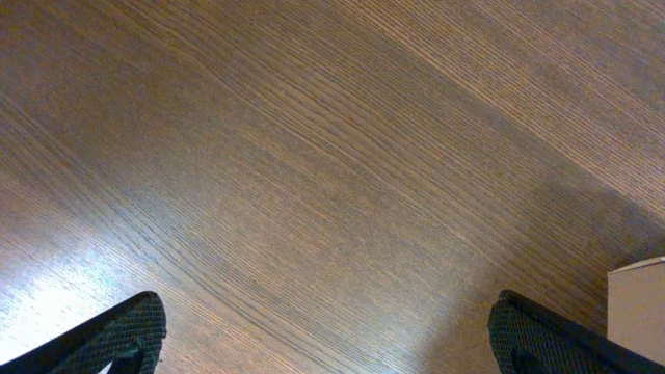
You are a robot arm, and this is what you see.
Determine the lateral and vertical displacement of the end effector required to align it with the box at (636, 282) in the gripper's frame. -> Right: 8.6in, down: 3.7in.
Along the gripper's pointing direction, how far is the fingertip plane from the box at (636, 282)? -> 4.6in.
